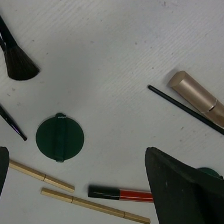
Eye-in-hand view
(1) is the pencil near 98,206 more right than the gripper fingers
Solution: yes
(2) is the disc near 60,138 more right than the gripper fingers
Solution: no
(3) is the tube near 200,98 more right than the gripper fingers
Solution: yes
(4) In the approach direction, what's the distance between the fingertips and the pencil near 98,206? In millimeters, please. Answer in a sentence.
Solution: Only counting the approach direction, the pencil near 98,206 is forward of the fingertip plane by 23 millimeters.
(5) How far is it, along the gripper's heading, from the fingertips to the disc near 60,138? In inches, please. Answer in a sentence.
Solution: Along where the gripper points, the separation between its tips and the disc near 60,138 is 2.6 inches.
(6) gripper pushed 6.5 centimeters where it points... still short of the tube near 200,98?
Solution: yes
